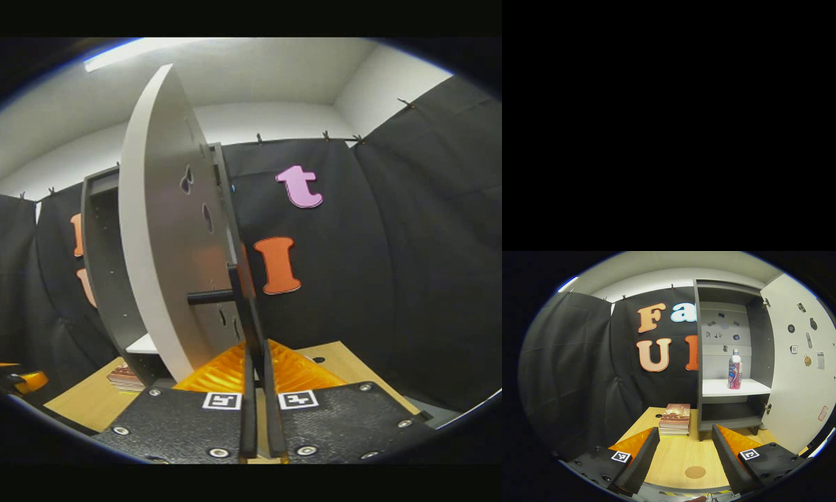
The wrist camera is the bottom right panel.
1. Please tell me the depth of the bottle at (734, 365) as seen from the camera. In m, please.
around 0.394m
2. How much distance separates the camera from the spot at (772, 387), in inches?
around 12.9in
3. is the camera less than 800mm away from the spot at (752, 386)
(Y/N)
Y
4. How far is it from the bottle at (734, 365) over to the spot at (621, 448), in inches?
around 18.4in
